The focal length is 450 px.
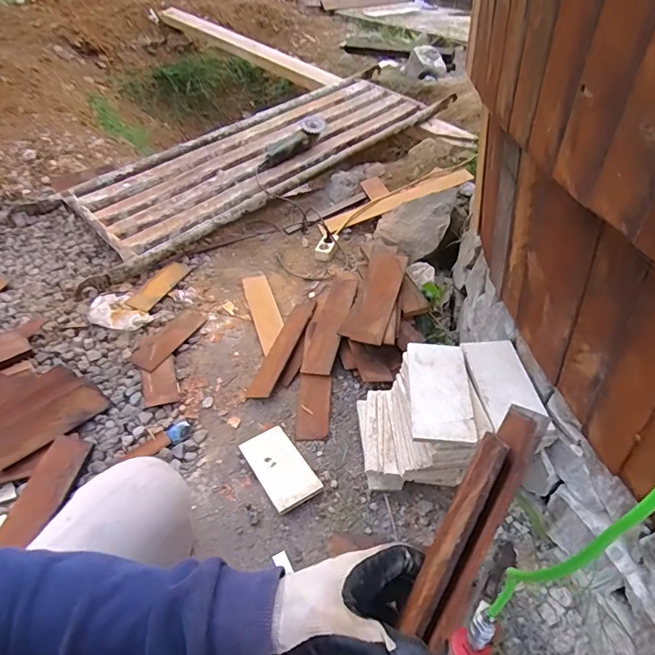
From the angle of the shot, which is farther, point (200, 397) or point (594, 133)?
point (200, 397)

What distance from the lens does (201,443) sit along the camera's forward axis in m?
1.026

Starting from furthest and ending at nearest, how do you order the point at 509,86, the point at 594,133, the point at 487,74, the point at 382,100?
the point at 382,100 → the point at 487,74 → the point at 509,86 → the point at 594,133

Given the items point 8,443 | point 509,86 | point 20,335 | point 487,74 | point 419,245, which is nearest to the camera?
point 509,86

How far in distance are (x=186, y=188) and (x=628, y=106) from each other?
61.05 inches

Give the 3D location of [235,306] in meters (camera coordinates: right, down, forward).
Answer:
(-0.279, -0.064, 1.357)

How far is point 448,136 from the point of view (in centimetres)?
204.4

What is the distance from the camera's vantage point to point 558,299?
2.190 feet

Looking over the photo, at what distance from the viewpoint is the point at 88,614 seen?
0.310 meters

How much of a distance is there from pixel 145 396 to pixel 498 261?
868mm

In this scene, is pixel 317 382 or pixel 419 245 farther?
pixel 419 245

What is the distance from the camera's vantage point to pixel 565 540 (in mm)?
749

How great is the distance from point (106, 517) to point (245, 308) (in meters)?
0.968

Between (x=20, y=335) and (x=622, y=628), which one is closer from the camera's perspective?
(x=622, y=628)

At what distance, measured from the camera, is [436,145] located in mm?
1948

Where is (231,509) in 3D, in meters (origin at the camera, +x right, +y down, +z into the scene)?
(-0.190, 0.359, 0.889)

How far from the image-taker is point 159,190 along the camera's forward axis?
1.691m

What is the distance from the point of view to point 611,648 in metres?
0.699

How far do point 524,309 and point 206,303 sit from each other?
2.989ft

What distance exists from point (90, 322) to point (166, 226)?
43.3 centimetres

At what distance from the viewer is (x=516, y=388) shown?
32.46 inches

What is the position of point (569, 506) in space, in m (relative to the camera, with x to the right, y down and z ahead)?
(0.399, 0.295, 0.740)

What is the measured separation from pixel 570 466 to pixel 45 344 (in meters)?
1.288
